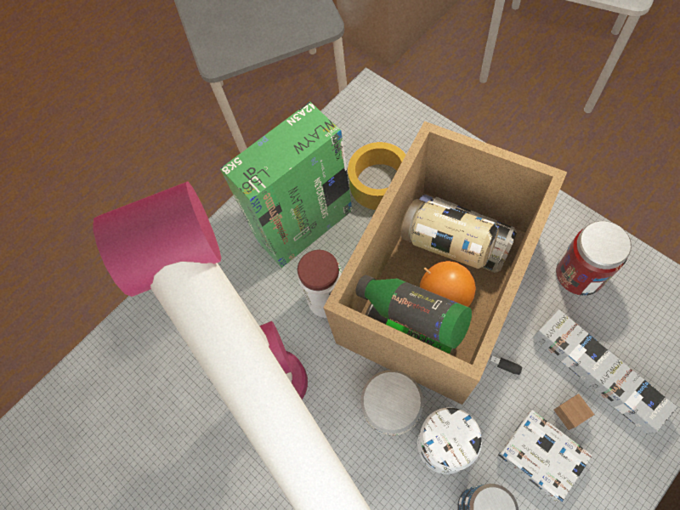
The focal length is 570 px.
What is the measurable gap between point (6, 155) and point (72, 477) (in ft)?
5.686

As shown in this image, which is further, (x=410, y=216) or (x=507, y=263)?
(x=507, y=263)

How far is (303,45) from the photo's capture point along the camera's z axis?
1.621m

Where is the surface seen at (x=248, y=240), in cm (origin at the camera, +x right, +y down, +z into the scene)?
(-14.9, -2.4, 92.6)

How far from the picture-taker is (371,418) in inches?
30.06

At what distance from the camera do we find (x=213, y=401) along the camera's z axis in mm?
826

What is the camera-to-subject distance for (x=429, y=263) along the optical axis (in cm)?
88.0

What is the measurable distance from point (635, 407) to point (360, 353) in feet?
1.206

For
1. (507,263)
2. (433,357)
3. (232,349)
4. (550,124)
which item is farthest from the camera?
(550,124)

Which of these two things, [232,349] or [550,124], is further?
[550,124]

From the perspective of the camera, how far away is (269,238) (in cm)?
80.1

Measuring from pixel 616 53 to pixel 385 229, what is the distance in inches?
53.55

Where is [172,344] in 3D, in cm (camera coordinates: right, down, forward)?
(-25.6, 13.7, 86.6)

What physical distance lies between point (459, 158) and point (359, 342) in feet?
0.958

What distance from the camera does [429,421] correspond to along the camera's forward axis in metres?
0.682

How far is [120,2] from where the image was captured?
94.50 inches

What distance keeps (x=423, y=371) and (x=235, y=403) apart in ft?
1.168

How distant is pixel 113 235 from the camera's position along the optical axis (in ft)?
1.307

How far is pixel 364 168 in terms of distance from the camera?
957 millimetres

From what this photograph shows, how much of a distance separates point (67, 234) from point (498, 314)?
1730mm

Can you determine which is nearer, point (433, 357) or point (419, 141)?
point (433, 357)

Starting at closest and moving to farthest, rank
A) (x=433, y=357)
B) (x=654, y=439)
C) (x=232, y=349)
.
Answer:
(x=232, y=349)
(x=433, y=357)
(x=654, y=439)

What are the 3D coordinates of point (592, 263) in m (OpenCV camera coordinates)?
(0.332, 0.012, 0.749)
